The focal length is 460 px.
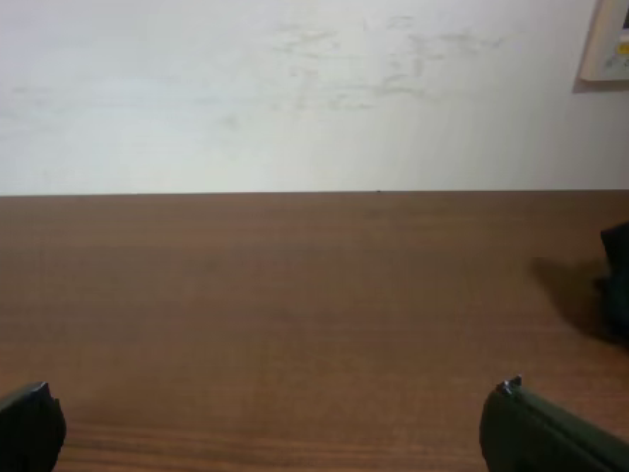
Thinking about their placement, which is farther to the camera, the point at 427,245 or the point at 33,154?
the point at 33,154

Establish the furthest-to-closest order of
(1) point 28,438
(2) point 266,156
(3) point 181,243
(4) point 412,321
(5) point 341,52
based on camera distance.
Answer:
(2) point 266,156, (5) point 341,52, (3) point 181,243, (4) point 412,321, (1) point 28,438

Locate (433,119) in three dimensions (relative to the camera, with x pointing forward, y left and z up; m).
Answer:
(0.587, -0.146, 0.145)

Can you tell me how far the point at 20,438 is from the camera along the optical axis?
7.7cm

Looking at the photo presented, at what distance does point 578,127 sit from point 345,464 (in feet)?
1.70

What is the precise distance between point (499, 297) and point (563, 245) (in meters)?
0.14

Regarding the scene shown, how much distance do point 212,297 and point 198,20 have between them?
0.33 m

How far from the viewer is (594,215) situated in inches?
22.54

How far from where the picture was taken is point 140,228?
53.1cm

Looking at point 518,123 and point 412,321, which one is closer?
point 412,321

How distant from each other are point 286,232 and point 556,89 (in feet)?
1.19

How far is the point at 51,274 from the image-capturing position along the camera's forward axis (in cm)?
44.1

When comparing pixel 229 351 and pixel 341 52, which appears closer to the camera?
pixel 229 351

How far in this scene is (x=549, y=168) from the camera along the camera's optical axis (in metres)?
0.62

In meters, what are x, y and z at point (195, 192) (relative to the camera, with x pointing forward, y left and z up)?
(0.623, 0.165, 0.060)

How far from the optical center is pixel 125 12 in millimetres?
515

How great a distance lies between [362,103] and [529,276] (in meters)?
0.28

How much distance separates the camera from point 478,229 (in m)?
0.54

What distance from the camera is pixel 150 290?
42.2 centimetres

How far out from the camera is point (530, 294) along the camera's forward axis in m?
0.43

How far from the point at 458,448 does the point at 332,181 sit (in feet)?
1.31

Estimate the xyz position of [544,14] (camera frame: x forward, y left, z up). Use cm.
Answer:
(53.1, -25.3, 24.4)

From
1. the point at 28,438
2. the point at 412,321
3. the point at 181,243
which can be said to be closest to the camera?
the point at 28,438
